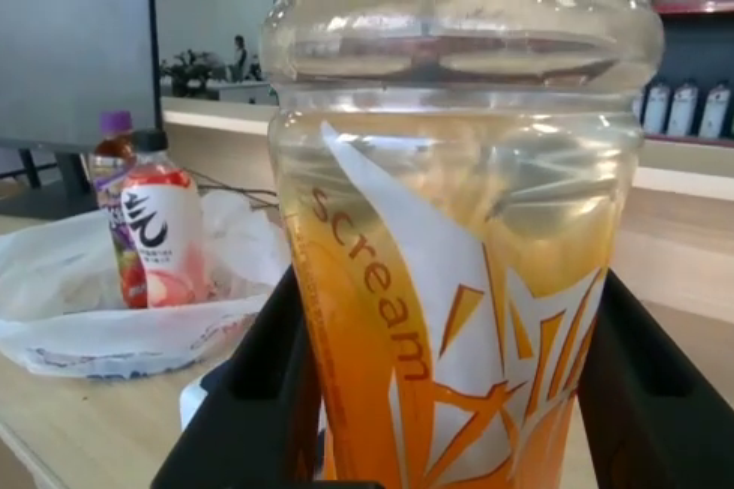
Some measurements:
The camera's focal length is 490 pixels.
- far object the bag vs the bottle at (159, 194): the bag
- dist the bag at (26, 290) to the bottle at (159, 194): 25 cm
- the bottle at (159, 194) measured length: 16 cm
